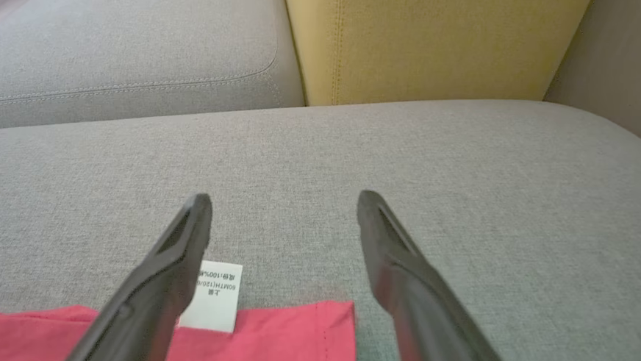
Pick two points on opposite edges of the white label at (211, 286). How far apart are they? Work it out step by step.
Real span ≈ 3.1 cm
Edge pixels: (206, 329), (215, 261)
Apparent span = √((215 − 206)² + (329 − 261)²) = 69 px
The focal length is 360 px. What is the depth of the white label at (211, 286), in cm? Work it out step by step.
Distance from the camera = focal length × real span / apparent span = 360 × 3.1 / 69 = 16.2 cm
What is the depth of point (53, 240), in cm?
22.2
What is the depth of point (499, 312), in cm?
17.9
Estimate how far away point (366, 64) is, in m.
0.415
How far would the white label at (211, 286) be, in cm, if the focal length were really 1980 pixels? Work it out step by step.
Distance from the camera = focal length × real span / apparent span = 1980 × 3.1 / 69 = 89.0 cm
